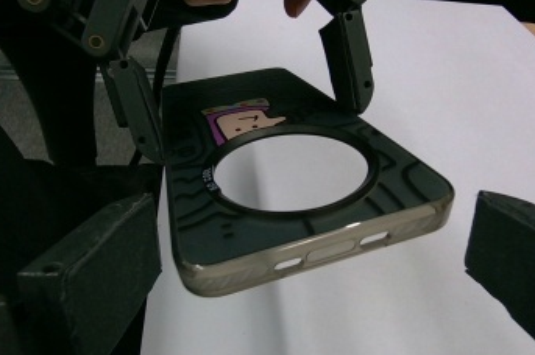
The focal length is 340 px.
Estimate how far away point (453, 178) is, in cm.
28.5
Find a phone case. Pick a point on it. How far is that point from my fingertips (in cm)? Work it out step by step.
Where the fingertips would meet: at (309, 211), depth ≈ 11.2 cm
Phone case: at (240, 246), depth ≈ 8.3 cm
Ahead = object depth − fingertip depth = 8.3 − 11.2 = -2.9 cm
Right of the fingertips ≈ -1.9 cm
Down from the fingertips ≈ 0.7 cm
Straight-line distance = √(ahead² + right² + down²) = √((-2.9)² + (-1.9)² + 0.7²) = 3.5 cm
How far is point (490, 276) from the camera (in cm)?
8.5
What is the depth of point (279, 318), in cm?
19.3
